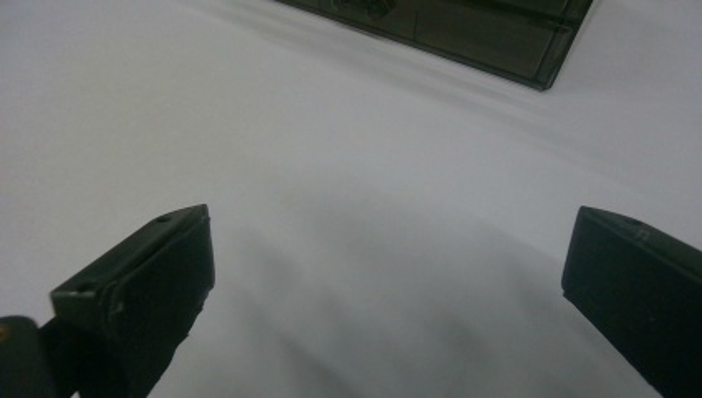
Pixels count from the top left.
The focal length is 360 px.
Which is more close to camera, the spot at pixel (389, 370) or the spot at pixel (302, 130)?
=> spot at pixel (389, 370)
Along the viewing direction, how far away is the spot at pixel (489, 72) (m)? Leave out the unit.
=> 0.195
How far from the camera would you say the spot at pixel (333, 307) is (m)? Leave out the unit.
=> 0.124
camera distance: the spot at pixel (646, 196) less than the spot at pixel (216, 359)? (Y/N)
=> N
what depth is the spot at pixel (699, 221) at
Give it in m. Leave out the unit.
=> 0.136
